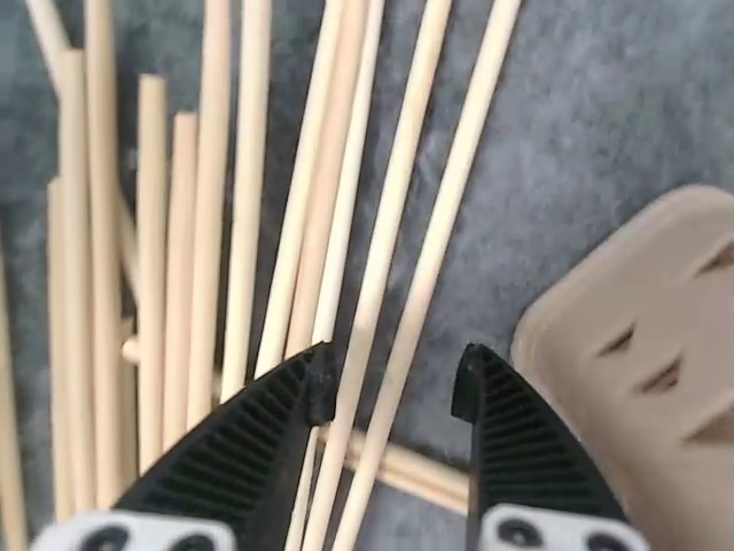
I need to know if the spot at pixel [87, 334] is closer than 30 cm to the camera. Yes.
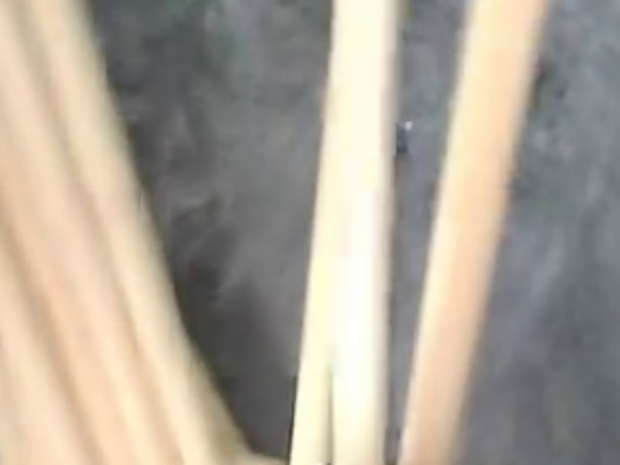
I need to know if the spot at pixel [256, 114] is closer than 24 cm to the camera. Yes.
